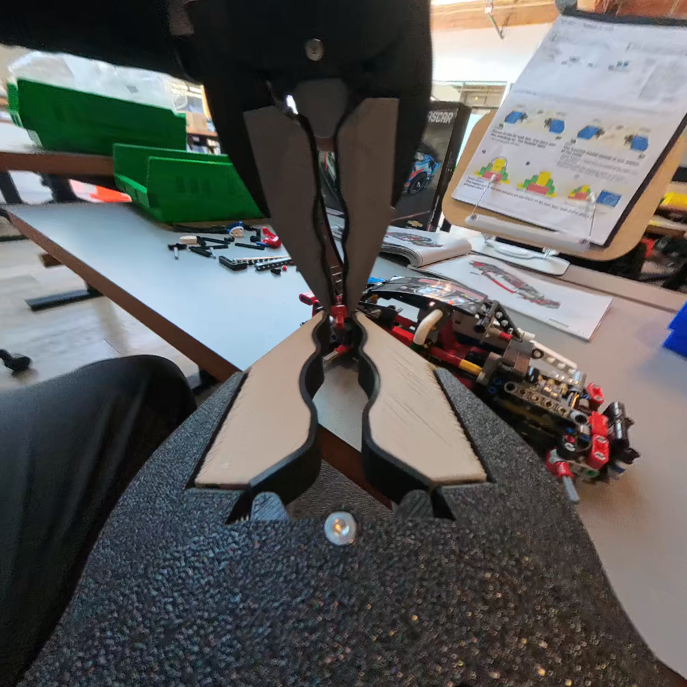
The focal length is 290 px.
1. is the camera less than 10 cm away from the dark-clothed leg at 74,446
no
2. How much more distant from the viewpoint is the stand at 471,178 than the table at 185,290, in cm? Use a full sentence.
The extra depth of the stand at 471,178 over the table at 185,290 is 26.3 cm.
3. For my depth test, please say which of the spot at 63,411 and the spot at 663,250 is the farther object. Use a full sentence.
Comparing how far the spot at 63,411 and the spot at 663,250 are from the camera, the farther is the spot at 663,250.
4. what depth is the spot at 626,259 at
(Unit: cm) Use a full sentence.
From where the picture was taken, the spot at 626,259 is about 165.5 cm away.
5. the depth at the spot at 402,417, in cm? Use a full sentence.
From the lens, the spot at 402,417 is about 7.9 cm away.
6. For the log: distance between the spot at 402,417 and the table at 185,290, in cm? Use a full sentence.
The Euclidean distance from the spot at 402,417 to the table at 185,290 measures 32.3 cm.
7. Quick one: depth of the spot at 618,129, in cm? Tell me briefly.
The depth at the spot at 618,129 is 50.3 cm.
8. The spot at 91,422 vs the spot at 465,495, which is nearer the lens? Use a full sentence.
For the spot at 91,422 versus the spot at 465,495, closer to the camera is the spot at 465,495.
